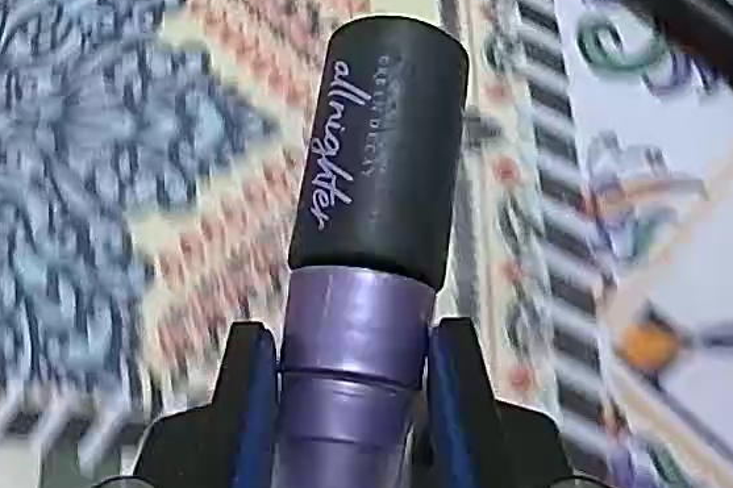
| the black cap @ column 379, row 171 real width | 2.3 centimeters. |
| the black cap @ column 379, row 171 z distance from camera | 11.6 centimeters. |
